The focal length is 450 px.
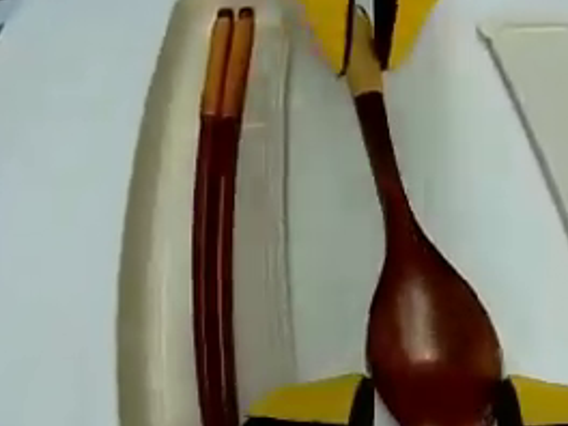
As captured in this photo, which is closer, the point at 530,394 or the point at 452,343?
the point at 530,394

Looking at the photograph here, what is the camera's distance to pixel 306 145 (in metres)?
0.166

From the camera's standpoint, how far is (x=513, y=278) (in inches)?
5.24

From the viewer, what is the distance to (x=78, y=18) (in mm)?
226

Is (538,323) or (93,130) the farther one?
(93,130)

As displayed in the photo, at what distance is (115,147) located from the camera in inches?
7.10

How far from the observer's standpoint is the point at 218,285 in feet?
0.476

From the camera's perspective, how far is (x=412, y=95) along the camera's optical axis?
0.170 meters

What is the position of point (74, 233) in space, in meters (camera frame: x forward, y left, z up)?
(0.167, 0.085, -0.009)

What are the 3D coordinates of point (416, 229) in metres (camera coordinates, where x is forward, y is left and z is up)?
(0.141, -0.042, -0.005)

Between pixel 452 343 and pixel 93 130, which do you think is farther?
pixel 93 130

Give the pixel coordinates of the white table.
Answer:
(35, 196)

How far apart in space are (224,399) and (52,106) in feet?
0.511

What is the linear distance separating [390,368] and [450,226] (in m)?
0.055

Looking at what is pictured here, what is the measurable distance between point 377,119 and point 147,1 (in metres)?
0.150

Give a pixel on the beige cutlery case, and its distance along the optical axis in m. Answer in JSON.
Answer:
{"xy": [151, 304], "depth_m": 0.149}

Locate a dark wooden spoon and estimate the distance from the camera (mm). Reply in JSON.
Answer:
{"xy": [431, 338], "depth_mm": 114}

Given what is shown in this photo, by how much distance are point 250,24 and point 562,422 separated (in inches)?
7.36

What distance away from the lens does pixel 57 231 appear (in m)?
0.168

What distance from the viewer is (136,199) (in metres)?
0.157
